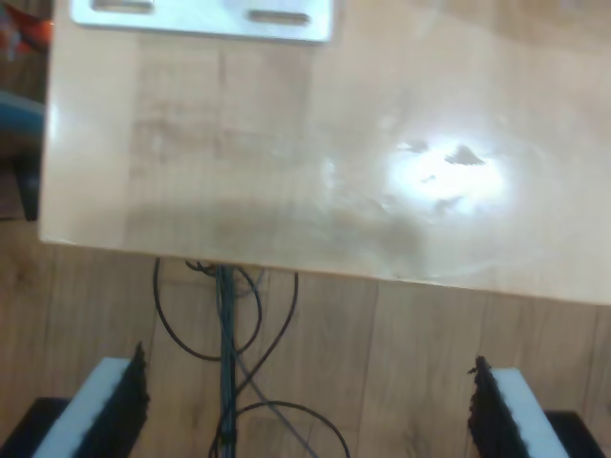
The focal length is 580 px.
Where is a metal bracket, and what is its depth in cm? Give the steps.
Pixel: (201, 20)
Endpoints: (73, 21), (332, 21)
Size in the image = 332 - 73 = 259 px
Actual size ≈ 13.0 cm
Distance = focal length × actual size / size in the image = 580 × 13.0 / 259 = 29.1 cm
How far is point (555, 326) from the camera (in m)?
1.077
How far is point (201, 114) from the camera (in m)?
0.301
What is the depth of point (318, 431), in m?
1.105
